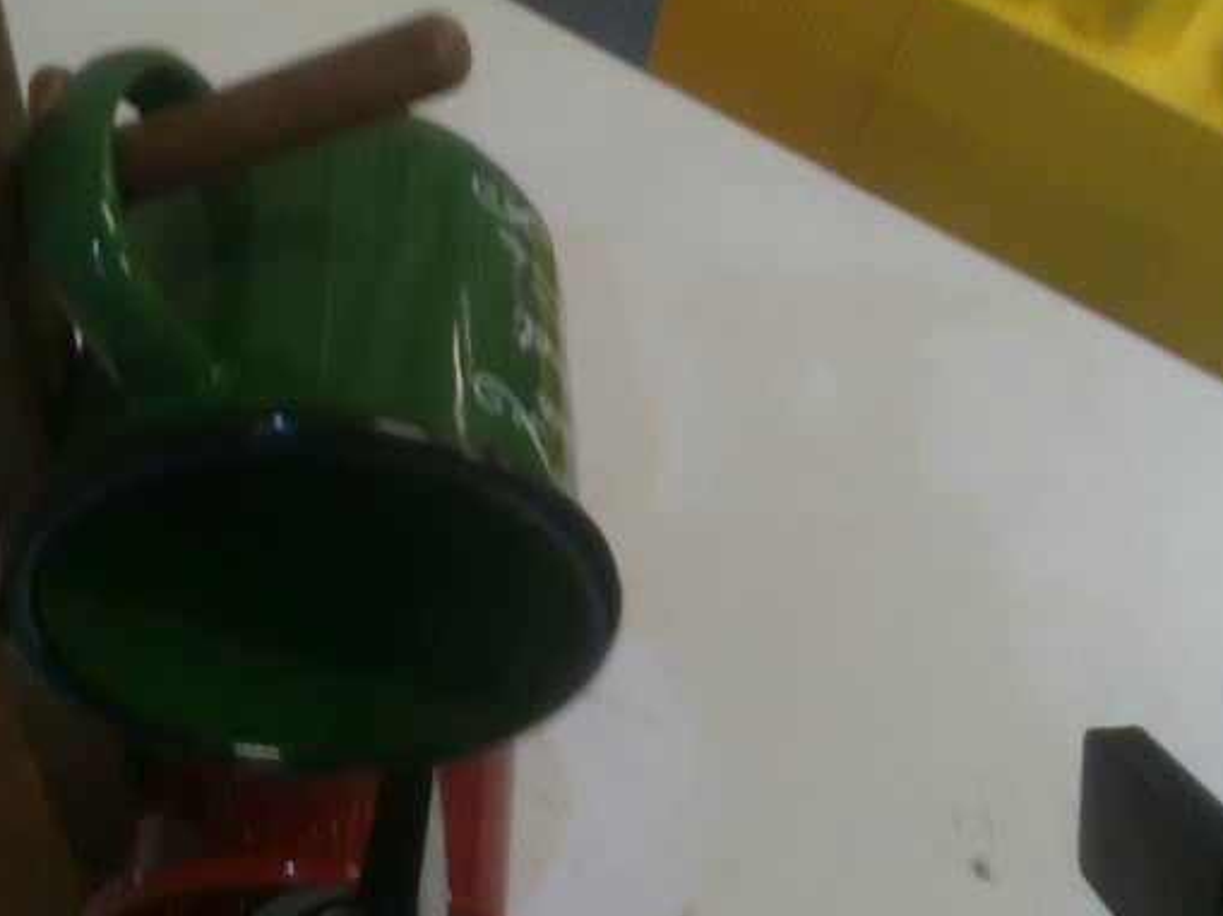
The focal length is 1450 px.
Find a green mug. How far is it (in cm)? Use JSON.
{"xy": [306, 549], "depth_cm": 25.9}
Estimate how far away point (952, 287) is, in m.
0.56
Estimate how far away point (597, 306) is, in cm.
53.5
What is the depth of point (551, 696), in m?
0.24
